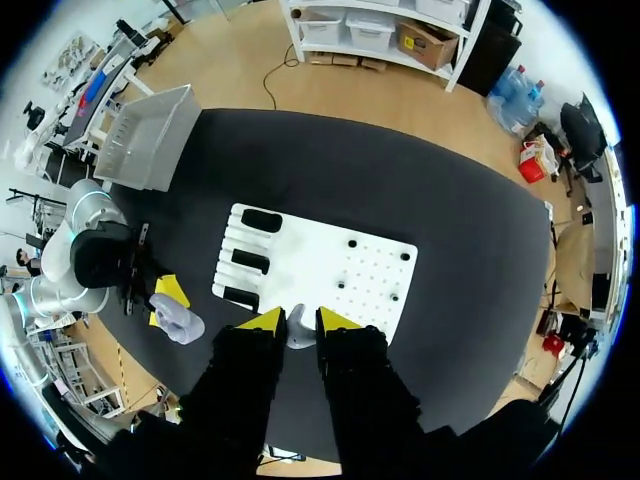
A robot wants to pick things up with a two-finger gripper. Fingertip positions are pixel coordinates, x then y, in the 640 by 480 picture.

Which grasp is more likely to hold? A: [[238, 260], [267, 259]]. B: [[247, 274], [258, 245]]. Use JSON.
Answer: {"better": "B", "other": "too_narrow"}

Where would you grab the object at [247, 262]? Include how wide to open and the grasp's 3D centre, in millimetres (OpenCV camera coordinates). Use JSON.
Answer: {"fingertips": [[252, 274], [259, 247]], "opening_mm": 42, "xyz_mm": [-77, 41, 307]}

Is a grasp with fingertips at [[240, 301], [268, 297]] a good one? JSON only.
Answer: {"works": false, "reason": "finger_hits_object"}

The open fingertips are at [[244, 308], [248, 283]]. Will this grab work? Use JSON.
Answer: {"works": true}

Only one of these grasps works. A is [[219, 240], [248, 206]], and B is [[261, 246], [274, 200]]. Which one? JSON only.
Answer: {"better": "B", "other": "slips"}

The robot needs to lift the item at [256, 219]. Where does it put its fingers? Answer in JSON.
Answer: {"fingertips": [[261, 238], [270, 207]]}

